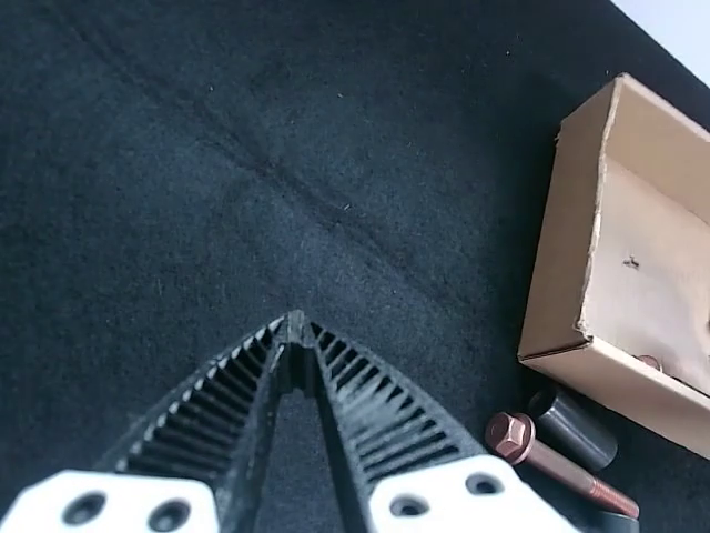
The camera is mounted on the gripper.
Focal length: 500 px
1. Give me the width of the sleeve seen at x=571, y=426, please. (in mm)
Somewhere near 19 mm.
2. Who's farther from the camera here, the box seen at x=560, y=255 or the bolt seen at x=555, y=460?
The box is farther.
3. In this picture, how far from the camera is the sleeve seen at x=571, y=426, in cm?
The camera is 19.5 cm from the sleeve seen at x=571, y=426.
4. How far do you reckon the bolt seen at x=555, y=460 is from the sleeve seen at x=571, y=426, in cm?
About 1.5 cm, straight-line.
